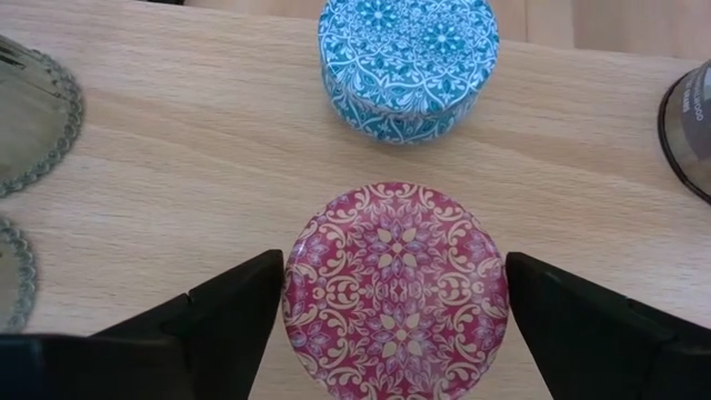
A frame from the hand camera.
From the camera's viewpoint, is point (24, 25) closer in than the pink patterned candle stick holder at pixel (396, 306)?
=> no
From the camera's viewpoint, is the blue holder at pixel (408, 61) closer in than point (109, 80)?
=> yes
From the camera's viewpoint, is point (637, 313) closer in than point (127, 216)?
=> yes
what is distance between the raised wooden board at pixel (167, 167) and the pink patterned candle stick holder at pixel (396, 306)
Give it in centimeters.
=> 11.0 centimetres
